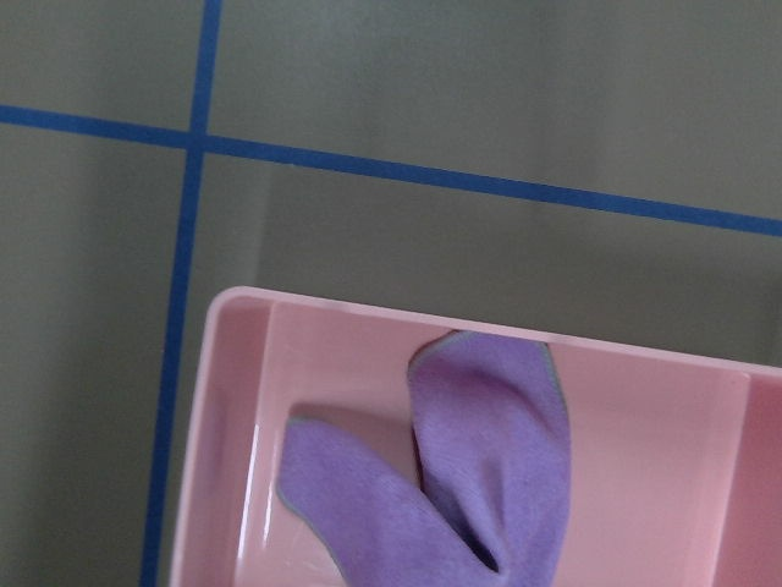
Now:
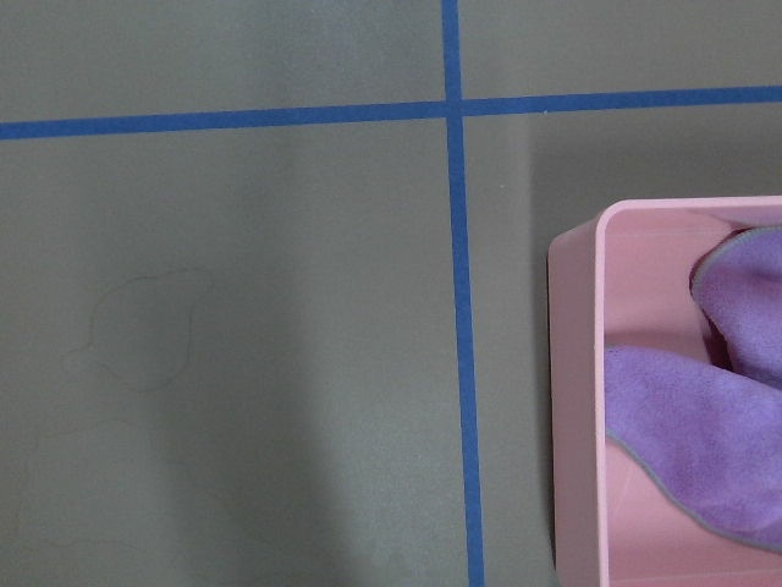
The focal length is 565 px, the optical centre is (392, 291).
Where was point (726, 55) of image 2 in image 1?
[492, 143]
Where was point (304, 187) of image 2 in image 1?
[24, 193]
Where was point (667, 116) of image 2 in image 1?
[419, 194]
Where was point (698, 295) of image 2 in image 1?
[410, 383]
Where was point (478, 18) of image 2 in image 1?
[237, 54]
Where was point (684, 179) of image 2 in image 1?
[425, 261]
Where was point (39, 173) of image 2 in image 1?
out of view
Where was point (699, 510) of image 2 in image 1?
out of view
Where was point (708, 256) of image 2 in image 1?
[430, 344]
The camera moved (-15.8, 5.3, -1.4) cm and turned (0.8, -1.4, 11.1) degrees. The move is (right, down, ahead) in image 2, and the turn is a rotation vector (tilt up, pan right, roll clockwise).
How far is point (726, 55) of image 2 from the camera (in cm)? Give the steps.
In image 1: (492, 143)
Lens distortion: small
Without the rotation = (492, 143) rotated by (-0.8, 1.4, -11.1) degrees = (476, 133)
Parallax in x = 476 - 726 = -250 px
Pixels from centre = 476 - 392 = 84 px
Depth = (focal length · move right - pixels from centre · move ahead) / parallax = (565 · (-15.8) - 84 · (-1.4)) / (-250) = (-8927 - (-117.6)) / (-250) = -8809.4 / (-250) = 35.2 cm
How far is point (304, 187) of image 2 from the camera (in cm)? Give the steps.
In image 1: (24, 193)
Lens distortion: small
Without the rotation = (24, 193) rotated by (-0.8, 1.4, -11.1) degrees = (33, 273)
Parallax in x = 33 - 304 = -271 px
Pixels from centre = 33 - 392 = -359 px
Depth = (focal length · move right - pixels from centre · move ahead) / parallax = (565 · (-15.8) - (-359) · (-1.4)) / (-271) = (-8927 - 502.6) / (-271) = -9429.6 / (-271) = 34.8 cm
